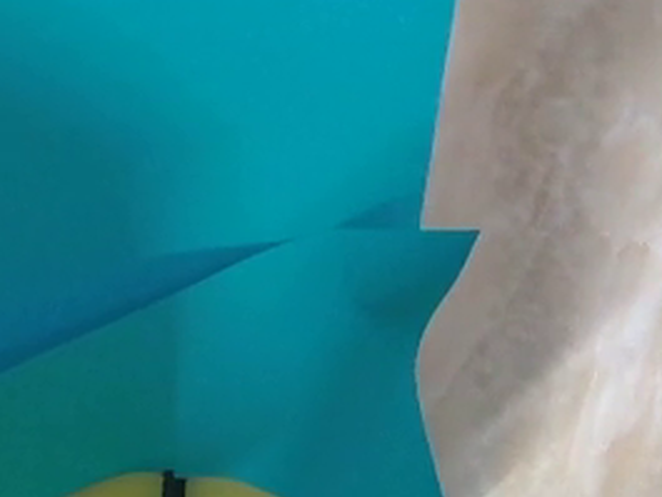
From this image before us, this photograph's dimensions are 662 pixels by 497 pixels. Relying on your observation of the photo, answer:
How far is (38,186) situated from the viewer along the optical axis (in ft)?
0.244

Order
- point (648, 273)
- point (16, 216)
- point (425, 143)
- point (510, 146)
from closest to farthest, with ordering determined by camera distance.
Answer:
point (16, 216), point (425, 143), point (510, 146), point (648, 273)

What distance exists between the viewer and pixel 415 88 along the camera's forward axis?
0.380 feet

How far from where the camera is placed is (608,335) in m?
0.204

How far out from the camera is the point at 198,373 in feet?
0.314

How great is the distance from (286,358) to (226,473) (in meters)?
0.014

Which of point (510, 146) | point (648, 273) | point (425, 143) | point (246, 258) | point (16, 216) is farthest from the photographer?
point (648, 273)

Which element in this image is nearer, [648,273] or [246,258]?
[246,258]

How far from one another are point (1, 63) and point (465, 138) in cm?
7.5

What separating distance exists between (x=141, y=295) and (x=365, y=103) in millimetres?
35

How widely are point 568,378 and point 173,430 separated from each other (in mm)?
112

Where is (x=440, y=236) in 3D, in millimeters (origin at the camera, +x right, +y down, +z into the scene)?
(13, -2, 128)

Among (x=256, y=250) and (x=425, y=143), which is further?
(x=425, y=143)

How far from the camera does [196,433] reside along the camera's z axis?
0.323 ft

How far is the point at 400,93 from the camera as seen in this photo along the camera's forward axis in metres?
0.113

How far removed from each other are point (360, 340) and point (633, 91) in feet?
0.284

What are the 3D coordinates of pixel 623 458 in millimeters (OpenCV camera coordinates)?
(64, 46, 237)

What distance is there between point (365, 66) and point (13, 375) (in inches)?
2.00

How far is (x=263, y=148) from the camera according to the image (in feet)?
0.314

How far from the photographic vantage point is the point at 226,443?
0.103 meters

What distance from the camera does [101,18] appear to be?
0.245 feet

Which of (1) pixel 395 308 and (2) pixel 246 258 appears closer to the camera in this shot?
(2) pixel 246 258

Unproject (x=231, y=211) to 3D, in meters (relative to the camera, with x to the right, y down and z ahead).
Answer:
(-0.010, -0.004, 0.094)
